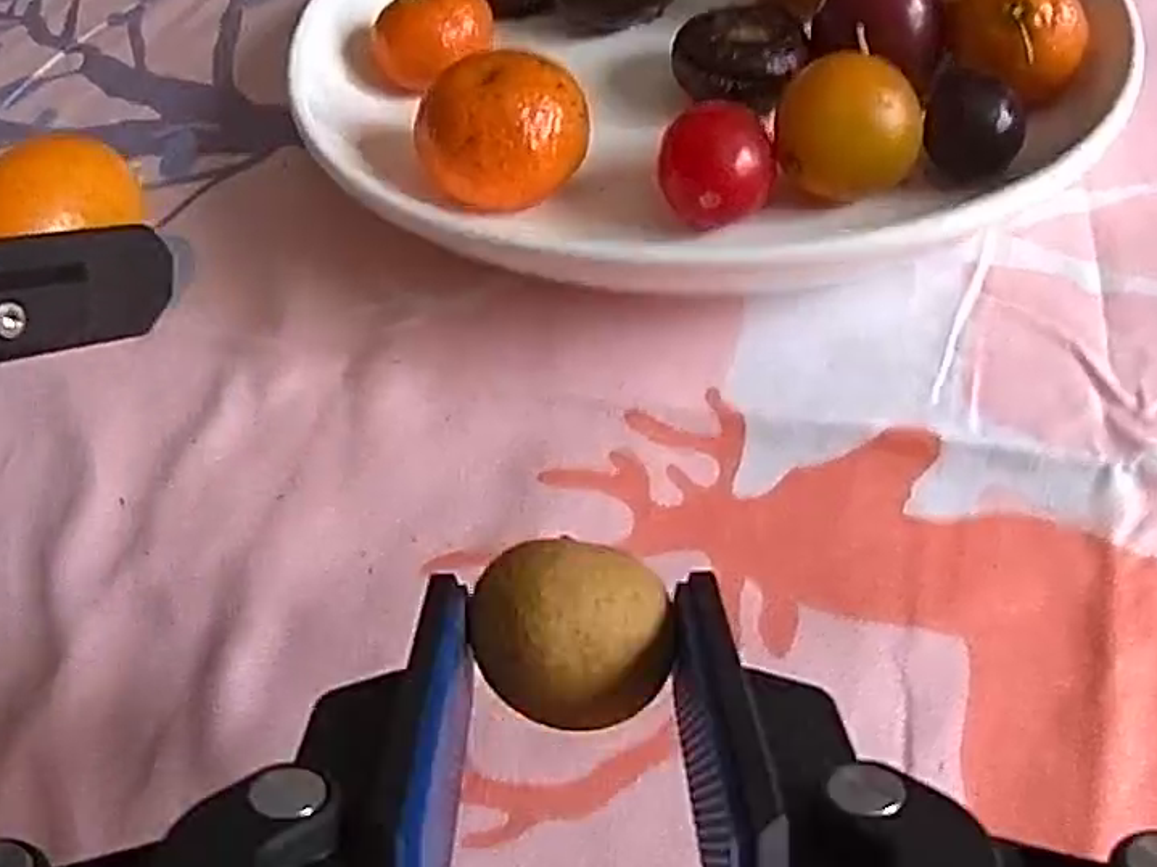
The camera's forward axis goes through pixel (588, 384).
Where would the large orange mandarin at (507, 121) be in the camera's coordinate system (x right, y down, z forward)? Give x, y, z in inches.
Answer: [-0.7, -2.2, 9.3]
